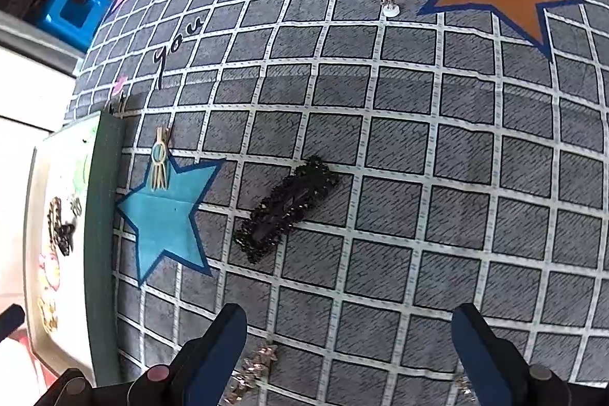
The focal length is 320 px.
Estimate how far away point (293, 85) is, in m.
0.210
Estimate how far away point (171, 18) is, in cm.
25.0
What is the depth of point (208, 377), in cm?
7.9
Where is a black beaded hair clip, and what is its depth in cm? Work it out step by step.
Position in the image: (303, 189)
Endpoints: (242, 249), (326, 165)
Size in the image = √((326 - 242)² + (249 - 165)²) = 119 px
Actual size ≈ 7.8 cm
Distance = focal length × actual size / size in the image = 320 × 7.8 / 119 = 21.0 cm
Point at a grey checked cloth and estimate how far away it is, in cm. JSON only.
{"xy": [552, 196], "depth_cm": 16.9}
